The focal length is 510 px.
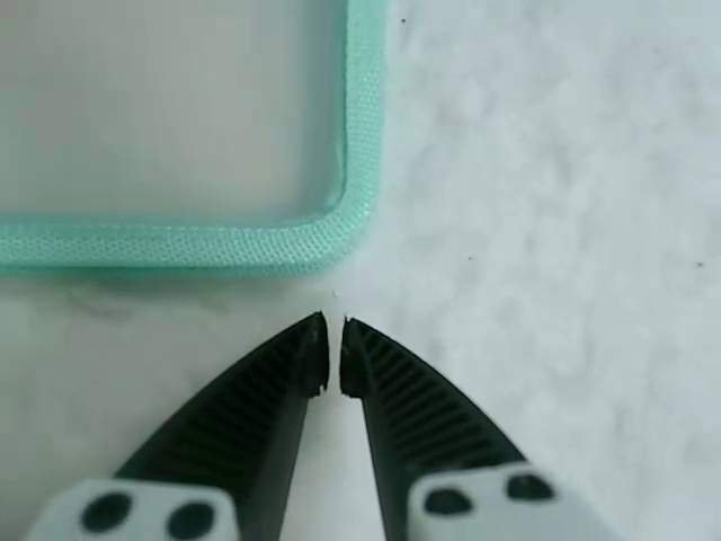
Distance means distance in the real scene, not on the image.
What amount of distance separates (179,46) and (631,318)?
0.164 metres

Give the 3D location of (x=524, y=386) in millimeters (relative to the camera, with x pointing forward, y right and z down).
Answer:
(161, 48, 36)

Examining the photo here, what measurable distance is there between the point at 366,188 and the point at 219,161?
45 mm

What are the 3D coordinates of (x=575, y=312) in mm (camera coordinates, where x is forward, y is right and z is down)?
(164, 65, 14)

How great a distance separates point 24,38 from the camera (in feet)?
0.490

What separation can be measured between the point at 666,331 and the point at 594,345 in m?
0.023

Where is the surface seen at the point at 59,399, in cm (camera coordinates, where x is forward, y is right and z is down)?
(14.4, -8.8, 3.6)

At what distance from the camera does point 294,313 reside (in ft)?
0.492

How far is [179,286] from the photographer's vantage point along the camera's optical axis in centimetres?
14.9

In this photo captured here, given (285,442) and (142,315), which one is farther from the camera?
(142,315)

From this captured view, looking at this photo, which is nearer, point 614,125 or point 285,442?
point 285,442

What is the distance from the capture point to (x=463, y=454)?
88 mm

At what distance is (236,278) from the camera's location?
5.90 inches

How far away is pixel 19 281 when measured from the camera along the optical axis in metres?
0.148

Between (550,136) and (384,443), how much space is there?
4.77 inches

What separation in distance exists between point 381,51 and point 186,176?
0.069 meters

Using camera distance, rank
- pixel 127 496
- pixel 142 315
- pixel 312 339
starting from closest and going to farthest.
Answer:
pixel 127 496, pixel 312 339, pixel 142 315

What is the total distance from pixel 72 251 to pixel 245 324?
5.1 cm

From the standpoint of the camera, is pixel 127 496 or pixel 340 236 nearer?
pixel 127 496

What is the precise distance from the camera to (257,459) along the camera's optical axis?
88 millimetres

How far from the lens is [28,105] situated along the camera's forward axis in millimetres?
147

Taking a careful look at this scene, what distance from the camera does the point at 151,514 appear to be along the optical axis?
0.071 m

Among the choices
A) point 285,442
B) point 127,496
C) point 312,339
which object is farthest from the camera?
point 312,339
